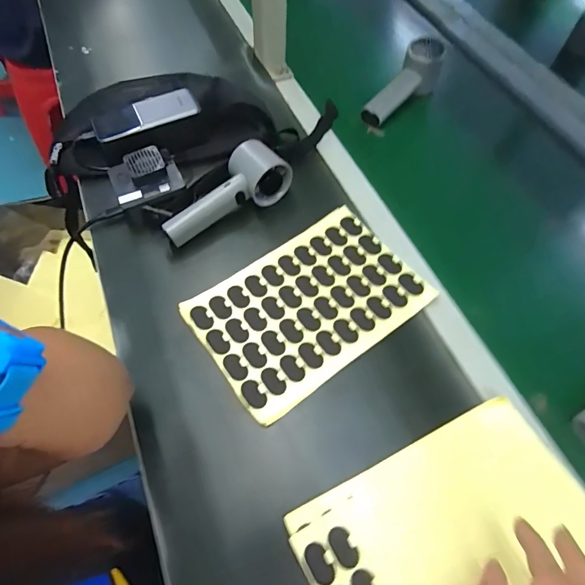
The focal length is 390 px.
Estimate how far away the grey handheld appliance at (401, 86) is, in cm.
56.2
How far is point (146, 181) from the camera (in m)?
0.45
